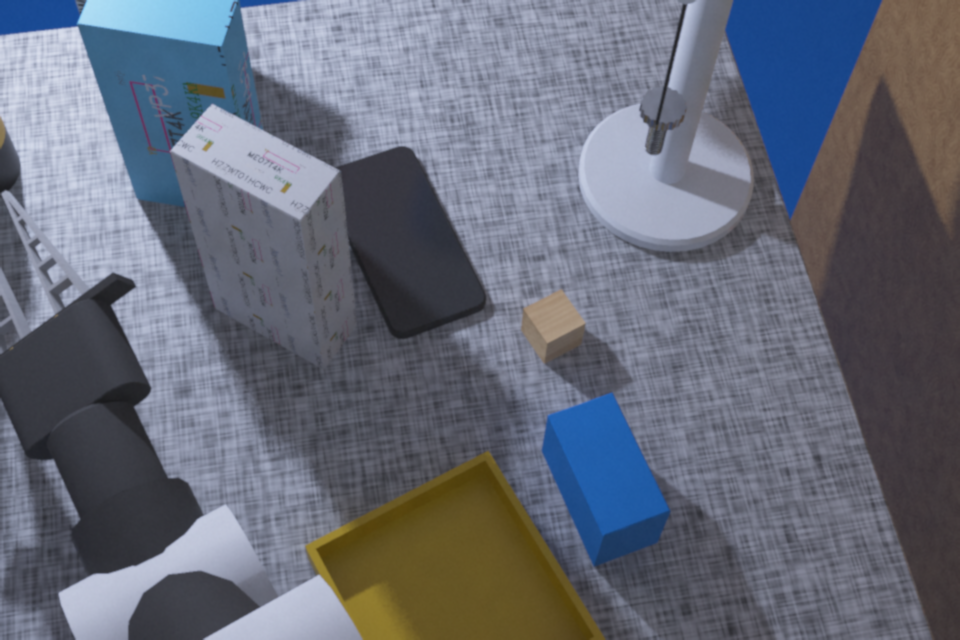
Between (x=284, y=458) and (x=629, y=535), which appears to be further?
(x=284, y=458)

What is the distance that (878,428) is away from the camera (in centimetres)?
134.1

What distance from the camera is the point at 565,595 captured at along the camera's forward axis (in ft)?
2.66

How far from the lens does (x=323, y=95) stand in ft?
3.30

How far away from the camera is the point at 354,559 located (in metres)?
0.83

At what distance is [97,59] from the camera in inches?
32.38

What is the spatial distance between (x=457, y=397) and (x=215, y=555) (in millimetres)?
234

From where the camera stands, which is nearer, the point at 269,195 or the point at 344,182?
the point at 269,195

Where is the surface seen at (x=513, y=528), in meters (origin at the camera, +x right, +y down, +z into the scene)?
(0.021, 0.130, 0.844)

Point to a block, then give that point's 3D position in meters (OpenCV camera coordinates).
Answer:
[552,326], at (0.047, 0.004, 0.883)

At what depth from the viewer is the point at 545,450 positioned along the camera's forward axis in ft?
2.82

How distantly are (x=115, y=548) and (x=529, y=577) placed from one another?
25.3 cm

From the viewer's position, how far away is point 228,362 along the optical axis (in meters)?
0.90

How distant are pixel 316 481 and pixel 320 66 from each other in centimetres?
33.5

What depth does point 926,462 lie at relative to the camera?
4.073ft

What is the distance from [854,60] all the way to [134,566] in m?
1.75

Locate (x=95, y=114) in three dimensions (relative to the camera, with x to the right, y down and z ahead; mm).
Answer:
(-281, -150, 992)

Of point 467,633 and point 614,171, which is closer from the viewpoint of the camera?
point 467,633
